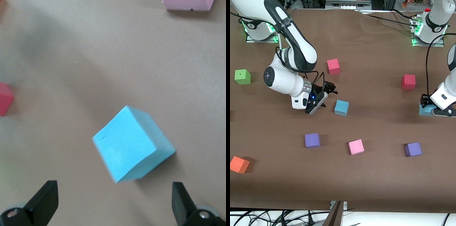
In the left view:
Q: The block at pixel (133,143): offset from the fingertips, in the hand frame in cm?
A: Looks like 1.5 cm right, 2.4 cm up and 4.7 cm forward.
